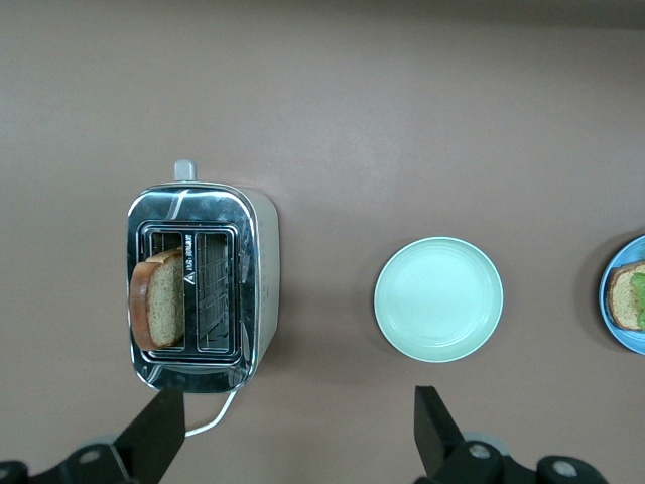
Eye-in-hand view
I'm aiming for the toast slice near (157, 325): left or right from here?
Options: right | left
left
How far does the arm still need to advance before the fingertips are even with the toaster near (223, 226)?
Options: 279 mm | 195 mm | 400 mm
279 mm
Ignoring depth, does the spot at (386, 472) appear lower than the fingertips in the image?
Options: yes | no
yes
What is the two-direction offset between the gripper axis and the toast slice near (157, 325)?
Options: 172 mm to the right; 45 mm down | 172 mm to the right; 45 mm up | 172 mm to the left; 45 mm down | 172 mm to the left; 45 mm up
172 mm to the left; 45 mm down
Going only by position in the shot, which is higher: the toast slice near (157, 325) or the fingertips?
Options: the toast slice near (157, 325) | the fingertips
the toast slice near (157, 325)
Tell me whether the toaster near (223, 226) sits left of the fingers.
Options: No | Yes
Yes
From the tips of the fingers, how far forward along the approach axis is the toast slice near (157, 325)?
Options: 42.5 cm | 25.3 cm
25.3 cm
